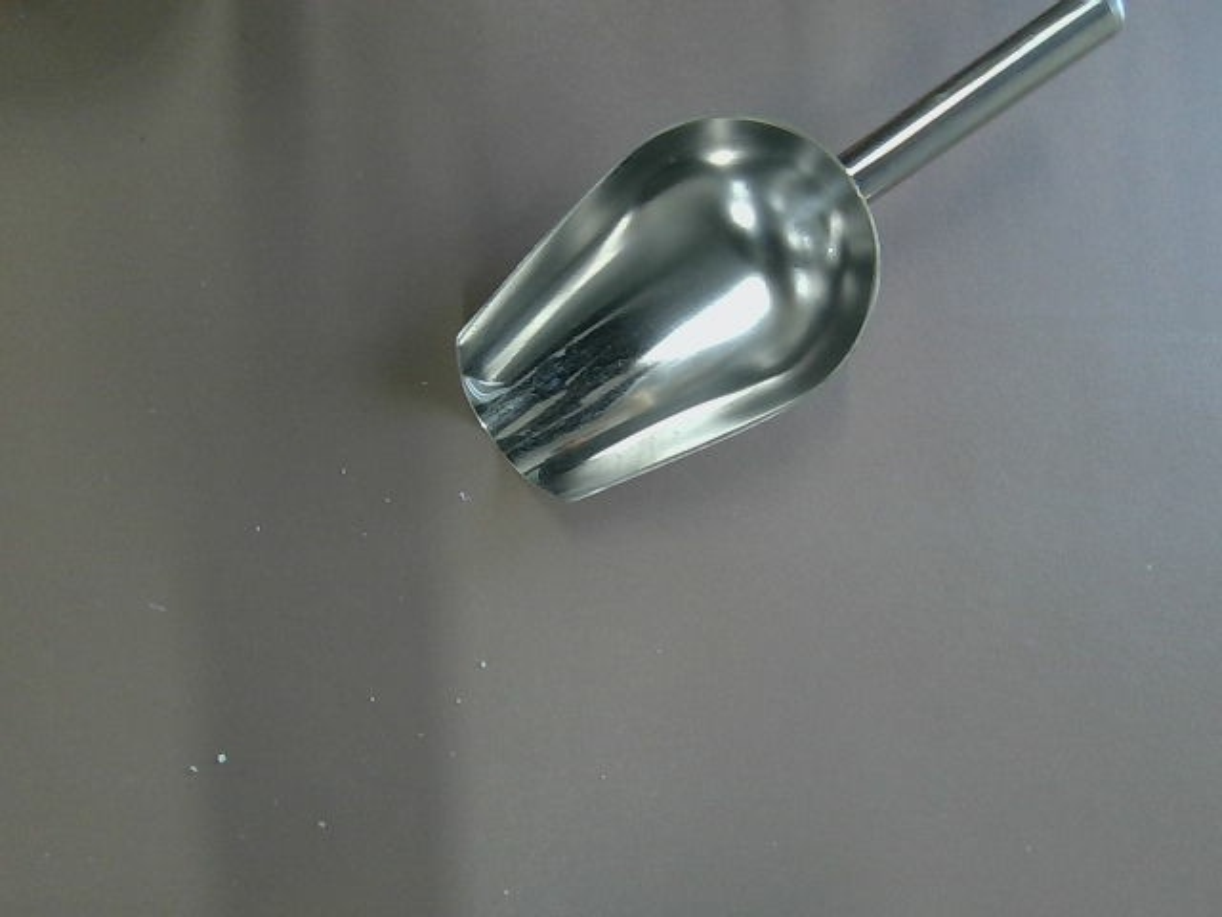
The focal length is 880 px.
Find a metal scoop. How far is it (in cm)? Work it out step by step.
Pixel: (701, 291)
Opposite edges: (704, 121), (876, 292)
Size in the image = sqrt((876 - 704)^2 + (292 - 121)^2) = 243 px
Physical size: about 7.7 cm
Distance = focal length * physical size / size in the image = 880 * 7.7 / 243 = 27.9 cm
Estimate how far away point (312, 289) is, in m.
0.318
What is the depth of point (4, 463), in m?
0.318
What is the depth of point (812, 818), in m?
0.332
